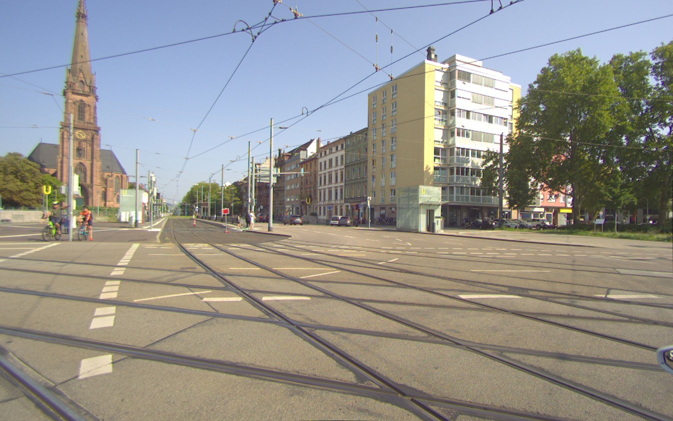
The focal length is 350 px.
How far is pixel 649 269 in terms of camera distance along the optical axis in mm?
9811

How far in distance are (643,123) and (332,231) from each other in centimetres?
3740

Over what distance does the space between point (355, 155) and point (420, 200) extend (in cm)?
3565

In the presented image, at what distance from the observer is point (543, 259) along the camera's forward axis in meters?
11.5

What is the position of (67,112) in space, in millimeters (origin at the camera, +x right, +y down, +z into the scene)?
(-18016, -6390, 22909)

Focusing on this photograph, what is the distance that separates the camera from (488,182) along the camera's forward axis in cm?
4261

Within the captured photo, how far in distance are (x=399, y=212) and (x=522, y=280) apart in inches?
1068

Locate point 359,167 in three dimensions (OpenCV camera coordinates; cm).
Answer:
(388, -820, 6506)

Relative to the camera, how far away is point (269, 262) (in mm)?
10141

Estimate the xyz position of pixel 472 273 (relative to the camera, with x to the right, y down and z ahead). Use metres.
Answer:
(3.38, 1.47, 8.75)

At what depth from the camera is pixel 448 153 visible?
50724 mm

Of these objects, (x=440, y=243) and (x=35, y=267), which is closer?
(x=35, y=267)

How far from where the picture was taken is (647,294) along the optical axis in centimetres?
665

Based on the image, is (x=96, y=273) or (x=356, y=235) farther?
(x=356, y=235)

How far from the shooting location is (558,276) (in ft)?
27.9

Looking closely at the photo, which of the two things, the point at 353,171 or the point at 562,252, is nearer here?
the point at 562,252

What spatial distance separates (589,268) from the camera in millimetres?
9787

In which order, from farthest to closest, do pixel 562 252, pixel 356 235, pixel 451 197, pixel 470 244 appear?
1. pixel 451 197
2. pixel 356 235
3. pixel 470 244
4. pixel 562 252

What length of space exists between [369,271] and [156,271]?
209 inches

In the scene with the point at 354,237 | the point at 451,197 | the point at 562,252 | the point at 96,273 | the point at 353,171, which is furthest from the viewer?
the point at 353,171

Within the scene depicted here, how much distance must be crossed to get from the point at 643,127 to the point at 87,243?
54.7 metres

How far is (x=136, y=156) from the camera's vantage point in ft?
109

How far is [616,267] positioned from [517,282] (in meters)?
4.78
